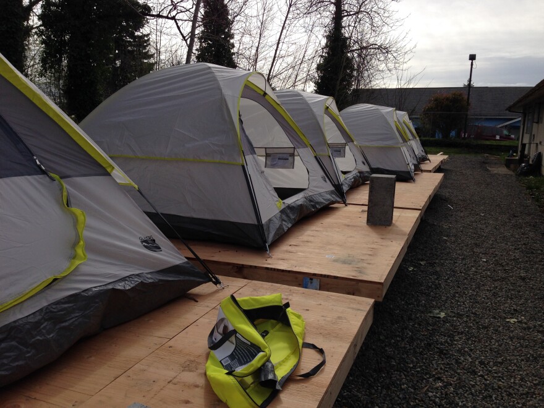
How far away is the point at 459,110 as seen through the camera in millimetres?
25875

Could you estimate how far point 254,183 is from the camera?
4027 mm

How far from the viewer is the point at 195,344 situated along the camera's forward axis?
239cm

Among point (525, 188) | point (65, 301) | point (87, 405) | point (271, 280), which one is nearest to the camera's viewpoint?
point (87, 405)

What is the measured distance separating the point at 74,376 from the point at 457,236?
5.61 meters

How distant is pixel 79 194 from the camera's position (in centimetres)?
259

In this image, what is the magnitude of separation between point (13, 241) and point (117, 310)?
68cm

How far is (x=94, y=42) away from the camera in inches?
432

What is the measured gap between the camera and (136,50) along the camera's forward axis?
1229 centimetres

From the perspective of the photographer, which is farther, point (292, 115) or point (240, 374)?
point (292, 115)

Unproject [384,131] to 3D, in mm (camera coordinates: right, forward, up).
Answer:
(2472, 9766, 1578)

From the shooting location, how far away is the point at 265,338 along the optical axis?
2.39 meters

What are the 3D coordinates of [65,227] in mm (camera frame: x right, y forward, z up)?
(-1114, 2408, -129)

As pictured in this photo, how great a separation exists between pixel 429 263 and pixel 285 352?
351 centimetres

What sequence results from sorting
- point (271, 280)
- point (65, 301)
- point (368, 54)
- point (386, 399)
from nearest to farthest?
point (65, 301)
point (386, 399)
point (271, 280)
point (368, 54)

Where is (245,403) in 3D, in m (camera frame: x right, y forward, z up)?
(-0.11, 1.83, -0.82)

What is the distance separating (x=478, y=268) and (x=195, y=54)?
850 centimetres

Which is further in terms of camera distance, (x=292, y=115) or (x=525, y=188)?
(x=525, y=188)

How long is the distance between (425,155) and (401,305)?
1161 cm

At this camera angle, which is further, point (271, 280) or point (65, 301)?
point (271, 280)

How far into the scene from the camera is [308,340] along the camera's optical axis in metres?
2.45

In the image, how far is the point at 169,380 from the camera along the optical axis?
205cm

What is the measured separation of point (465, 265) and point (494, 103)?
35.5 meters
